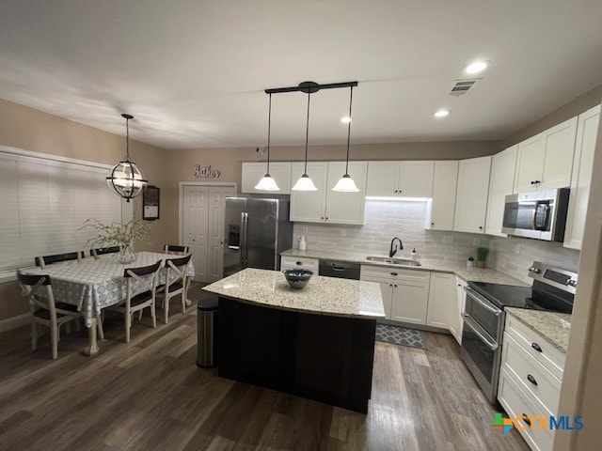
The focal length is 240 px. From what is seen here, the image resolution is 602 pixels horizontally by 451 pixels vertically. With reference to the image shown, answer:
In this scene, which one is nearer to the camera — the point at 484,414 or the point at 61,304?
the point at 484,414

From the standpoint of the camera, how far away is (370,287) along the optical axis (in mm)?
2402

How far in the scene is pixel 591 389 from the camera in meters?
0.72

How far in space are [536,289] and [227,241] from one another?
384cm

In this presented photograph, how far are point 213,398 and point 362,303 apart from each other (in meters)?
1.51

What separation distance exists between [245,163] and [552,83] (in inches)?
152

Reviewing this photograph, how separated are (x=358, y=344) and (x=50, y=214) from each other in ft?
13.9

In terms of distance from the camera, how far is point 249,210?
12.7ft

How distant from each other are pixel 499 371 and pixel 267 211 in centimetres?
314

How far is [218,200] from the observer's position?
15.9ft

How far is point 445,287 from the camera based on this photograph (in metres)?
3.19

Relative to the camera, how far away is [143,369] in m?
2.40

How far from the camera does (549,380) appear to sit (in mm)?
1482

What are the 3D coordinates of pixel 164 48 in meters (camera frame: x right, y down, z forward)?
(-0.96, -1.25, 1.72)

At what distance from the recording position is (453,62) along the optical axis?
175 centimetres

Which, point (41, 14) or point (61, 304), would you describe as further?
point (61, 304)

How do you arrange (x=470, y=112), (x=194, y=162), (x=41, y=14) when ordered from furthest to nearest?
(x=194, y=162)
(x=470, y=112)
(x=41, y=14)

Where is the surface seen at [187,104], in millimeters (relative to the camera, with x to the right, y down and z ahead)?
(-1257, -1340, 2703)

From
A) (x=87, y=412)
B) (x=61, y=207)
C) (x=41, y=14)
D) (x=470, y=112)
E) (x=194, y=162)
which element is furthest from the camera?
(x=194, y=162)

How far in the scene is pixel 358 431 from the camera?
1816 mm

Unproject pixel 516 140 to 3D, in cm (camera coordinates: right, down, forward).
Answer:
(274, -108, 310)

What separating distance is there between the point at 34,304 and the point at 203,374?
1.92 m

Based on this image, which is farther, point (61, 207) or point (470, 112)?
point (61, 207)
